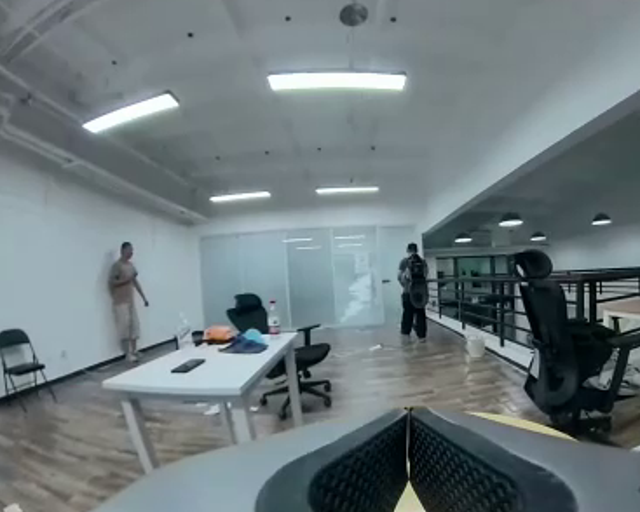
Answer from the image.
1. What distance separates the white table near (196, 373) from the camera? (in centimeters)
101.4 centimeters
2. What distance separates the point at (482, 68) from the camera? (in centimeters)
257.1 centimeters
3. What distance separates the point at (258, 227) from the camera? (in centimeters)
652.3 centimeters
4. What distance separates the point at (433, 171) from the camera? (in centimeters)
498.8 centimeters
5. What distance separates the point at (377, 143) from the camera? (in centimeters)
495.3 centimeters
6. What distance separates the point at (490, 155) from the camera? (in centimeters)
267.6 centimeters
